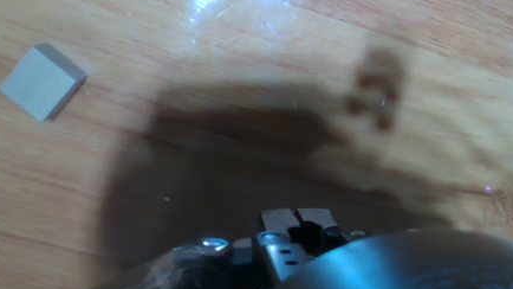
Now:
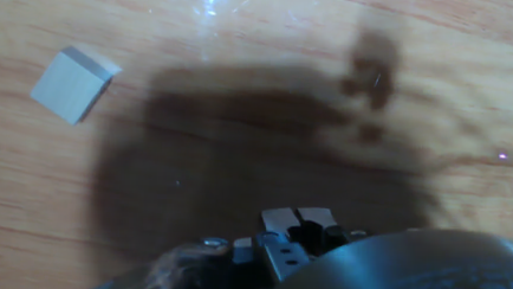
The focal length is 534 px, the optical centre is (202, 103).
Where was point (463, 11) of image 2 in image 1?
[443, 34]
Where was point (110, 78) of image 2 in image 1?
[84, 78]
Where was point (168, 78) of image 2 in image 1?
[143, 82]
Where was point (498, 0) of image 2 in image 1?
[478, 26]
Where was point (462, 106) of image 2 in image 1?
[438, 130]
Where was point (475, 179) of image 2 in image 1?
[448, 205]
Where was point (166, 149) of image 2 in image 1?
[136, 154]
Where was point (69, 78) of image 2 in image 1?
[40, 74]
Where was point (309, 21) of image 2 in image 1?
[287, 35]
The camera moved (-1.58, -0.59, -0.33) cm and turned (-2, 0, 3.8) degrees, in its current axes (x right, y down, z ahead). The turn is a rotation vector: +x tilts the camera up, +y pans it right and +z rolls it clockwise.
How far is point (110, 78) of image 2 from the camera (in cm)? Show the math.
Same point in image 1: (84, 78)
Lens distortion: small
Without the rotation = (84, 78) rotated by (2, 0, -3.8) degrees = (82, 67)
Disparity in x = 82 − 110 = -28 px
Pixels from centre = 82 − 202 = -120 px
Depth = (focal length × move right − pixels from centre × move ahead) ÷ disparity = (534 × (-1.58) − (-120) × (-0.33)) ÷ (-28) = (-843.72 − 39.6) ÷ (-28) = -883.32 ÷ (-28) = 31.5 cm
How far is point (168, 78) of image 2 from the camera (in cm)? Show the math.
Same point in image 1: (143, 82)
Lens distortion: small
Without the rotation = (143, 82) rotated by (2, 0, -3.8) degrees = (141, 67)
Disparity in x = 141 − 168 = -27 px
Pixels from centre = 141 − 202 = -61 px
Depth = (focal length × move right − pixels from centre × move ahead) ÷ disparity = (534 × (-1.58) − (-61) × (-0.33)) ÷ (-27) = (-843.72 − 20.13) ÷ (-27) = -863.85 ÷ (-27) = 32.0 cm
